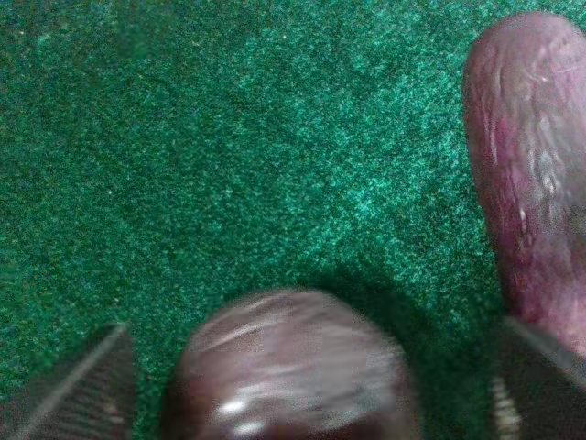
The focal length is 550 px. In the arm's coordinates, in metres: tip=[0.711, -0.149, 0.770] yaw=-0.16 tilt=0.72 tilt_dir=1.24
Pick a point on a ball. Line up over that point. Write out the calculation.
Ball: at (293, 353)
Going straight down, the gripper lands at: (313, 359)
Gap right in the image ~ -0.005 m
Gap up in the image ~ 0.000 m
Image right, in the arm's axes = (cos(yaw), sin(yaw)) = (cos(-0.16), sin(-0.16)) = (0.987, -0.159)
Image up, in the arm's axes = (-sin(yaw), cos(yaw)) = (0.159, 0.987)
Move = gap right * image right + gap up * image up = -0.005 * (0.987, -0.159) + 0.000 * (0.159, 0.987) = (-0.005, 0.001) m
Target = tip + move = (0.711, -0.149) + (-0.005, 0.001) = (0.706, -0.148) m
Length of the move = sqrt((-0.005)**2 + 0.001**2) = 0.005 m
Lined up to begin with (within 0.02 m)? 0.005 < 0.02, so yes
